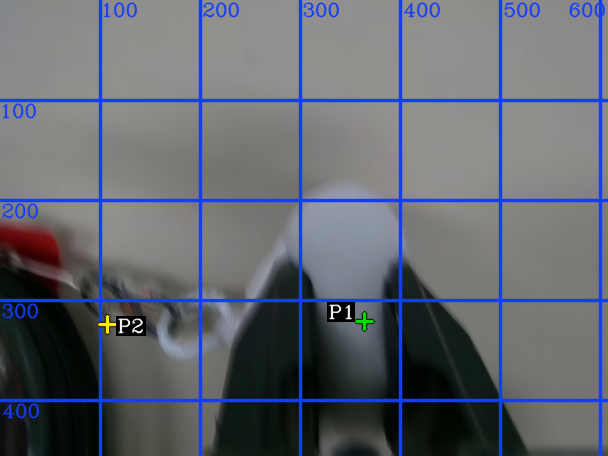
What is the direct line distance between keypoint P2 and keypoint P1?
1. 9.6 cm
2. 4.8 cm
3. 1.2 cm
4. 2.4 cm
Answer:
1. 9.6 cm
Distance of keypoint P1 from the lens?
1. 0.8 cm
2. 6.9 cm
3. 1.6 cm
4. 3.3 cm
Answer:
2. 6.9 cm
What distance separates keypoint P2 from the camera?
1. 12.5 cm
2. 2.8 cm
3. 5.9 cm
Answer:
1. 12.5 cm
